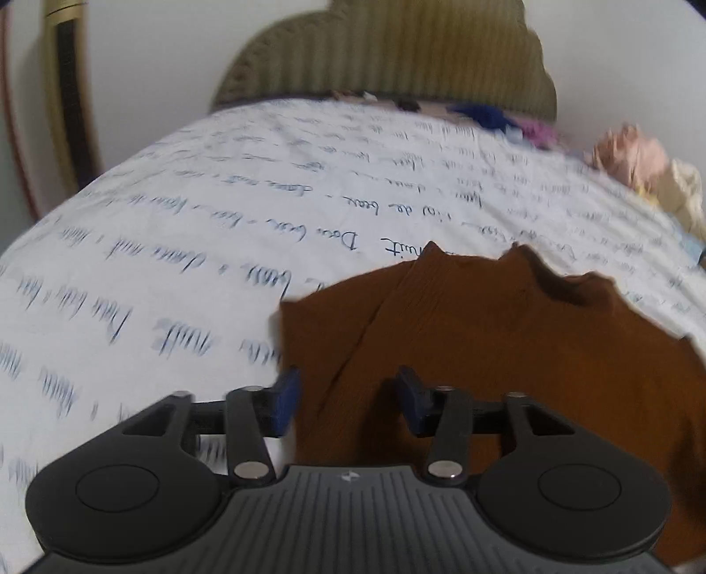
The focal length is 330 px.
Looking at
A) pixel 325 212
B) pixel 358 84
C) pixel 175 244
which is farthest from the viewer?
pixel 358 84

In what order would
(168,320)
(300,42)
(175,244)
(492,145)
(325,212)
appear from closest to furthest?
1. (168,320)
2. (175,244)
3. (325,212)
4. (492,145)
5. (300,42)

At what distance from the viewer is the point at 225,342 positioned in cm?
19.0

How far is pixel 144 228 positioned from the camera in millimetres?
241

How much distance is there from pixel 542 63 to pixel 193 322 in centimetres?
223.6

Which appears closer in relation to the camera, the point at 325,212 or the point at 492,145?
the point at 325,212

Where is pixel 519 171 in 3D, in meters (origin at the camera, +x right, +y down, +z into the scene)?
(0.295, -0.213, 0.487)

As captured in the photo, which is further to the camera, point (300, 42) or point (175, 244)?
point (300, 42)

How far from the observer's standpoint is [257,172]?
1.105 feet

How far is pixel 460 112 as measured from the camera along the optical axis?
1.022 metres

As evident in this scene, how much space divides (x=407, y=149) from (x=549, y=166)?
0.326m

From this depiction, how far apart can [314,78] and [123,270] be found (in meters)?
1.077

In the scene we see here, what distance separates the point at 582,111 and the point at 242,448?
251.1cm

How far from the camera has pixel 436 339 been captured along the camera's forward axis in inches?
7.38

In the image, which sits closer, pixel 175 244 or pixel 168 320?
pixel 168 320

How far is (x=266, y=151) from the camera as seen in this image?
0.383 metres

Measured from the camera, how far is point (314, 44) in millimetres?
890

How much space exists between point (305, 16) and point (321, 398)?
118.8cm

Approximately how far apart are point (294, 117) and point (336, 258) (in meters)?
0.374

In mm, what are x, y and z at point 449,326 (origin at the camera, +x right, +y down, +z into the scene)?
(62, 20, 197)

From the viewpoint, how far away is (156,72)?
2.390ft

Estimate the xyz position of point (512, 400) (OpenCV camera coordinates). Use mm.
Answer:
(49, 32, 87)

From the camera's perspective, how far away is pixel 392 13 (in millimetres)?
898
